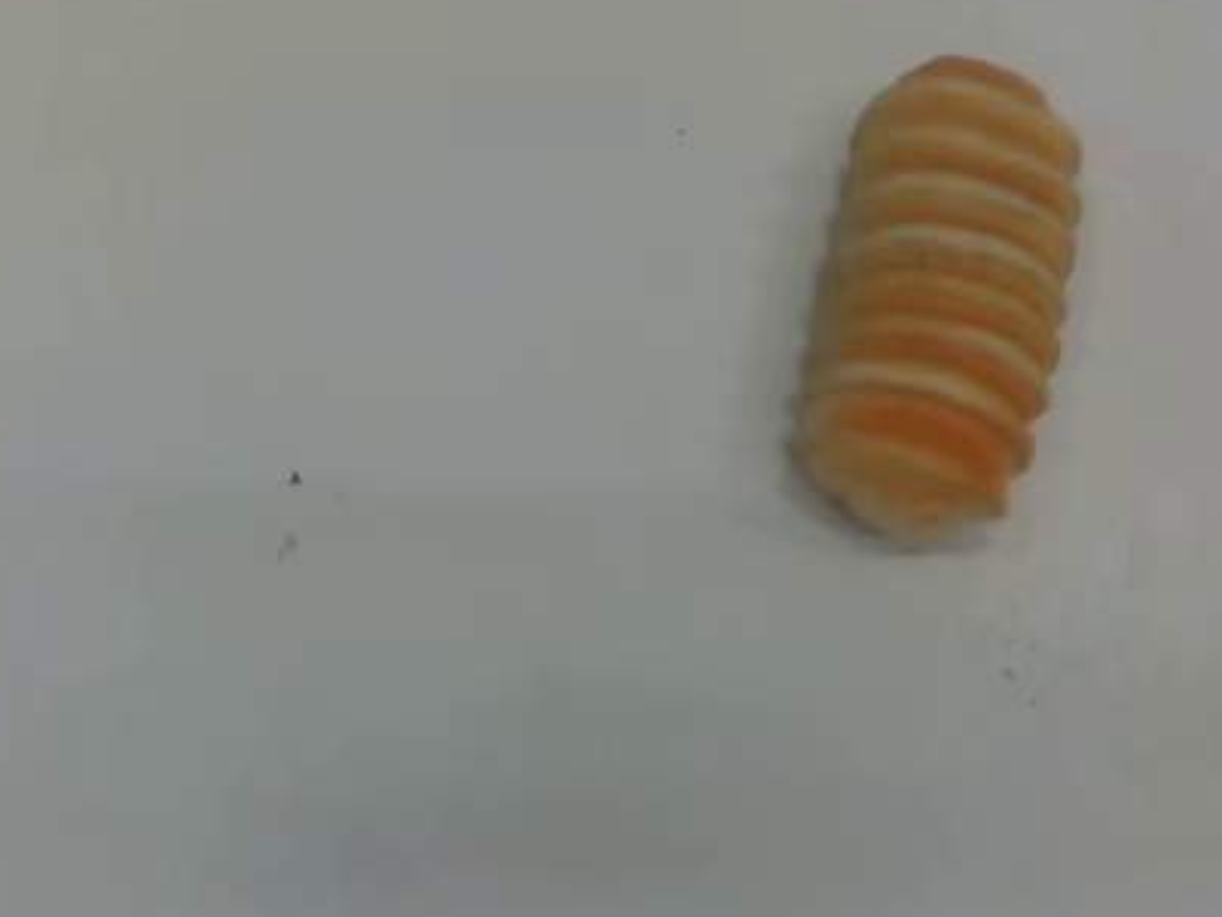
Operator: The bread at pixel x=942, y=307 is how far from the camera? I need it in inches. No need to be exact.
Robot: 18 inches
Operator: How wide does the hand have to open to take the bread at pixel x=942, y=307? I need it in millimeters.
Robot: 60 millimeters
